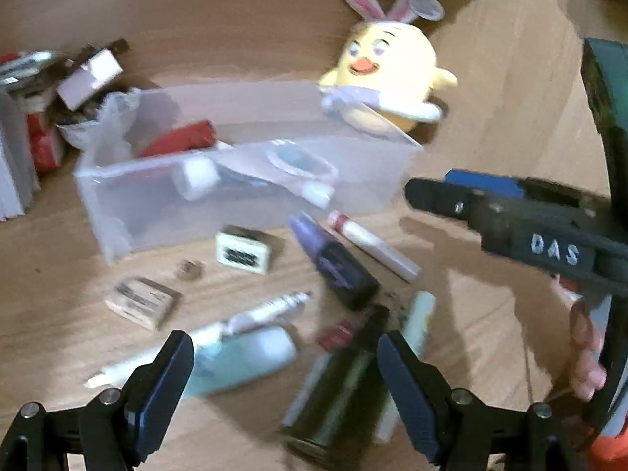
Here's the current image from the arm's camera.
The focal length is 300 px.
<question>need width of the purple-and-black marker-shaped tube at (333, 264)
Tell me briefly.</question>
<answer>1.0 in wide.</answer>
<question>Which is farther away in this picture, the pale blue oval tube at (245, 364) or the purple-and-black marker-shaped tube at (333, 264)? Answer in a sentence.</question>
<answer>The more distant is the purple-and-black marker-shaped tube.</answer>
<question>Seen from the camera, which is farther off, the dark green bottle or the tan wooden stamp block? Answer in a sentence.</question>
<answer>I think the tan wooden stamp block.</answer>
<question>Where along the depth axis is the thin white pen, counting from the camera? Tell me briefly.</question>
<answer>6.4 in from the camera.</answer>
